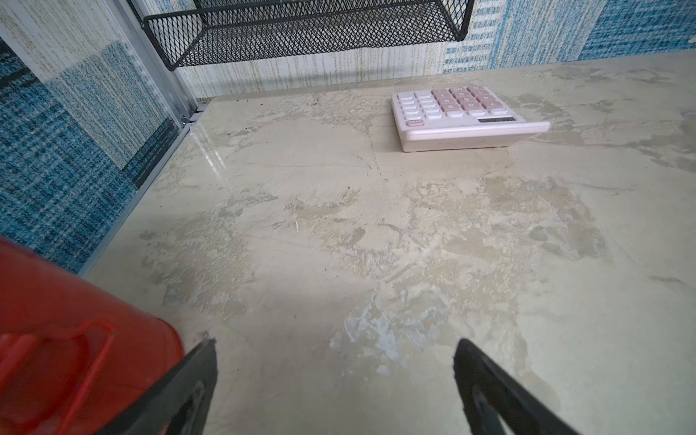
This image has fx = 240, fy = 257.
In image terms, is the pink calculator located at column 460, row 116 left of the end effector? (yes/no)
no

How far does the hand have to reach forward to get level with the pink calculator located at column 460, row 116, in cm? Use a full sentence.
Moving straight along its axis, the tool tip reaches the level of the pink calculator located at column 460, row 116 after 20.1 centimeters.

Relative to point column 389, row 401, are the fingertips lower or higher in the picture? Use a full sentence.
In the picture, the fingertips appear higher than point column 389, row 401.

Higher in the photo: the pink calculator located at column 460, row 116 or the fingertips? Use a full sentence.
In the photo, the pink calculator located at column 460, row 116 appears higher than the fingertips.

